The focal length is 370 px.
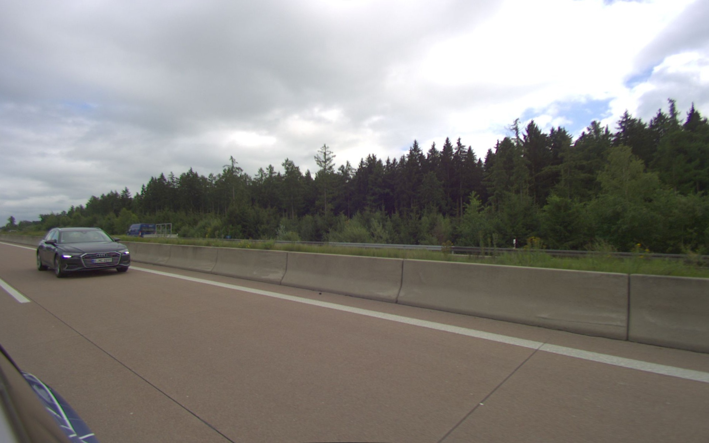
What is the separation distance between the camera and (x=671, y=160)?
59.8 meters

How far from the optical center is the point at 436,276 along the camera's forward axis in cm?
656

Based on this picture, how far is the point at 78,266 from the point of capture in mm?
14741

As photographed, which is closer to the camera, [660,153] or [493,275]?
[493,275]

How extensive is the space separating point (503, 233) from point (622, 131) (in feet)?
190

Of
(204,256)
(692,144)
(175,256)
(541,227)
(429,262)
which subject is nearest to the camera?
(429,262)

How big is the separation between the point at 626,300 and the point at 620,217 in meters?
34.0

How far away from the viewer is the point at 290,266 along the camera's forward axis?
9244mm

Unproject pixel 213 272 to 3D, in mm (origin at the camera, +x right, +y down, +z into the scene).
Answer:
(-4209, 1578, 11446)

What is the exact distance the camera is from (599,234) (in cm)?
3297

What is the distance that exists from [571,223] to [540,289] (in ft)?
116

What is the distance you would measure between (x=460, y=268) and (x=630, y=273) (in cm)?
230

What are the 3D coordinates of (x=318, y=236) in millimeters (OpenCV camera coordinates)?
(-5050, 2552, 60341)

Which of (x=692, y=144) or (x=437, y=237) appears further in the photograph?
(x=692, y=144)

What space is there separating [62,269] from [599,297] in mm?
16443

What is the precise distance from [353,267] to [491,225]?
36.4 metres

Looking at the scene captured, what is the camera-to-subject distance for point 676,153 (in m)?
60.5

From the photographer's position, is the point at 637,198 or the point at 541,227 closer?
the point at 637,198

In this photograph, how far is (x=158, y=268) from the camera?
13731 millimetres

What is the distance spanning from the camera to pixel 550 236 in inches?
1529

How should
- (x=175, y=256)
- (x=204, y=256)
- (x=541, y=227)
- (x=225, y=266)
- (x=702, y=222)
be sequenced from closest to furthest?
(x=225, y=266)
(x=204, y=256)
(x=175, y=256)
(x=702, y=222)
(x=541, y=227)

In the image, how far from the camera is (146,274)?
11.7 m

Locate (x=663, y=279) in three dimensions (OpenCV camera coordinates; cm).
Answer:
(389, 71, 456)
